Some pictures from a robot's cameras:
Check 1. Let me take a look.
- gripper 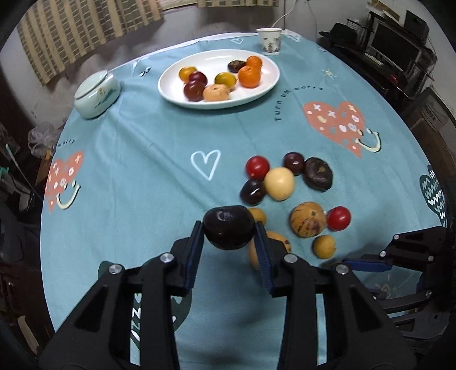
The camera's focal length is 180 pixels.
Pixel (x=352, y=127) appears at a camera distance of 26.2 centimetres.
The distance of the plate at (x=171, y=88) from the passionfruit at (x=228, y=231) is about 33.1 centimetres.
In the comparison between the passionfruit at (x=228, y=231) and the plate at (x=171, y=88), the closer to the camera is the passionfruit.
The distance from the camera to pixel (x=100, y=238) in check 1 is 19.5 centimetres.
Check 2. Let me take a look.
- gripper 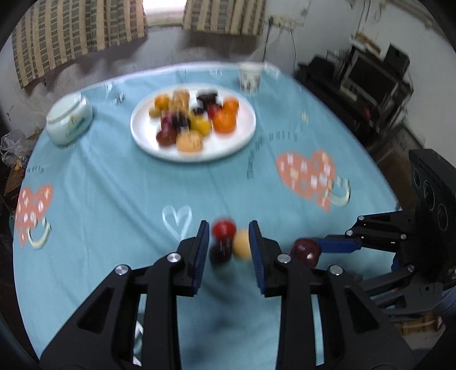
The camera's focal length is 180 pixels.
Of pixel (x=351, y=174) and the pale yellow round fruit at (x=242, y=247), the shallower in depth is the pale yellow round fruit at (x=242, y=247).
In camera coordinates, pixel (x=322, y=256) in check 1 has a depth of 16.4 centimetres.
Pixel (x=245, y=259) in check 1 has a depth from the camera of 18.3 centimetres.
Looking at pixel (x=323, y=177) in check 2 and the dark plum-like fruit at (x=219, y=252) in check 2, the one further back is pixel (x=323, y=177) in check 2.
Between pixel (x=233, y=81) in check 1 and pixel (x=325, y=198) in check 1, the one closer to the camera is pixel (x=325, y=198) in check 1.
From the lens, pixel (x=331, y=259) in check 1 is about 17.1 centimetres away.
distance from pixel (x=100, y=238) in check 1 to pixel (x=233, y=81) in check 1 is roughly 34.4 centimetres
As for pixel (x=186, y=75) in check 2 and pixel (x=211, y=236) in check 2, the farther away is pixel (x=186, y=75) in check 2.
